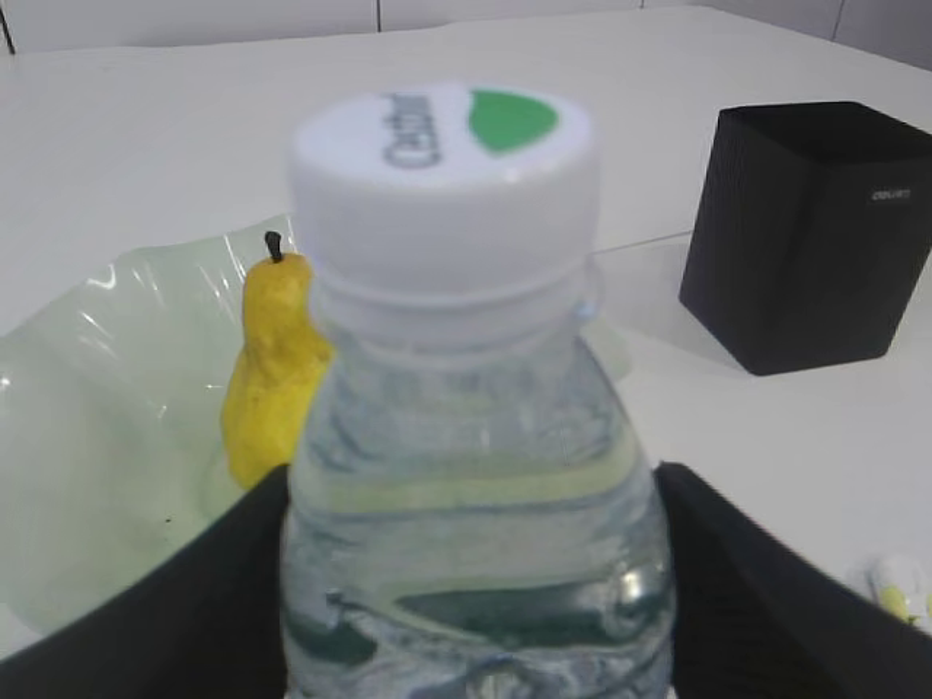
Operator: how far forward along the gripper's pointing direction is the pear relative to the finger tips
Roughly is fine.
Robot: 105 mm
Operator: In which direction and by how much should the end effector translate sideways to align with the pear? Roughly is fine.
Robot: 61 mm to the left
